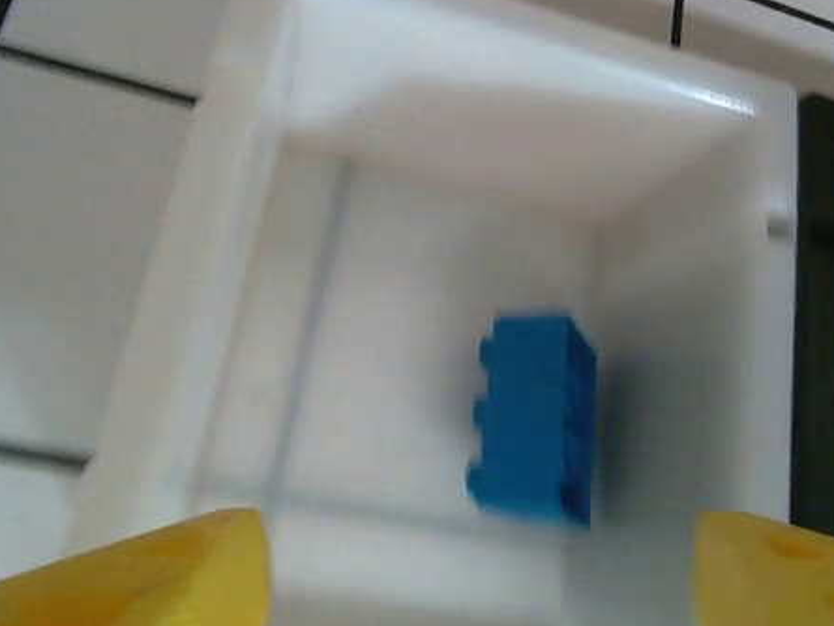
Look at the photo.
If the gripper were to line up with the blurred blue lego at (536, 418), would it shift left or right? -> right
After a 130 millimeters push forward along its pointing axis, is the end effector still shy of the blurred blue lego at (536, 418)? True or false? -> false
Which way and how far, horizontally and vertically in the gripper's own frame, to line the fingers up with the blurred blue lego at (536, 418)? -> right: 14 millimeters, then down: 34 millimeters
